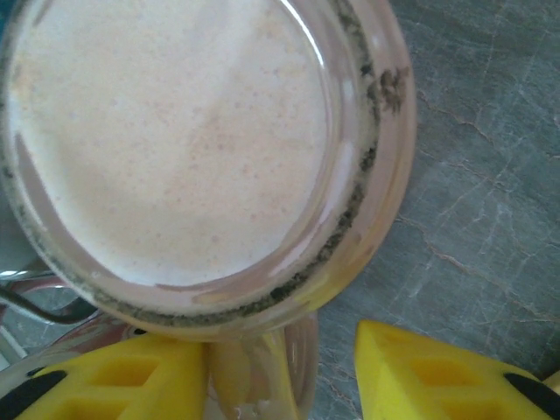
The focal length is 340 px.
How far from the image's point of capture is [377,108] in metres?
0.053

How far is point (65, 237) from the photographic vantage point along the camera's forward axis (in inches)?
2.60

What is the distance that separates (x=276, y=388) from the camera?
0.279 feet

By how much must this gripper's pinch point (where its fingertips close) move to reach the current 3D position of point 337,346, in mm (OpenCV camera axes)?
(28, 37, 84)

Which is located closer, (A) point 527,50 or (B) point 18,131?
(B) point 18,131

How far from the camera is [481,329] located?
0.162m

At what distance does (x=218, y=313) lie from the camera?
6.1 centimetres

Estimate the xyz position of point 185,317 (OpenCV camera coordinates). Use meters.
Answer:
(-0.018, 0.020, 0.063)

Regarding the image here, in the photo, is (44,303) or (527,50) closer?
(527,50)

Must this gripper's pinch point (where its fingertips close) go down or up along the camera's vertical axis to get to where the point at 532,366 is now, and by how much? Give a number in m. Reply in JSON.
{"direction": "down", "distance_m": 0.040}

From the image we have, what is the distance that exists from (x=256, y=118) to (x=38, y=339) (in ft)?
0.795

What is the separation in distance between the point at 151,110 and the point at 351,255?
43 millimetres

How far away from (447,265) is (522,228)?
0.036 m

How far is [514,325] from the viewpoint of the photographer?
0.159 m

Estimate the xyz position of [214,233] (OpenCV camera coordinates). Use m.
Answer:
(-0.012, 0.005, 0.060)

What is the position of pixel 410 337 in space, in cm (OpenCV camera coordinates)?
(2.9, 3.0, 7.9)

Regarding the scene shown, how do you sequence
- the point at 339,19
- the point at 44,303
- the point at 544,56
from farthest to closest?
the point at 44,303, the point at 544,56, the point at 339,19

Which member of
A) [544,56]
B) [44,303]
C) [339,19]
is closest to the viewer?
[339,19]

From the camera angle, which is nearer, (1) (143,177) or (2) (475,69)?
(1) (143,177)

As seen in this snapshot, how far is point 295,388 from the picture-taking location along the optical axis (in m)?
0.092

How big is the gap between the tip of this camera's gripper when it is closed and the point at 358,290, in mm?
87

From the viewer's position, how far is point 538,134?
0.149 m

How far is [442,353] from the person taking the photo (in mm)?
71

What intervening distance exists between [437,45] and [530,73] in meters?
0.041

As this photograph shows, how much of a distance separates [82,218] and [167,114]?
1.05 inches

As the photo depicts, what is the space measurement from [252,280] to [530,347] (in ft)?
0.540

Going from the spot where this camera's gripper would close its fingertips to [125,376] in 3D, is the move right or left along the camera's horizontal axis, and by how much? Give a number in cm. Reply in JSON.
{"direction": "left", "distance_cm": 3.3}
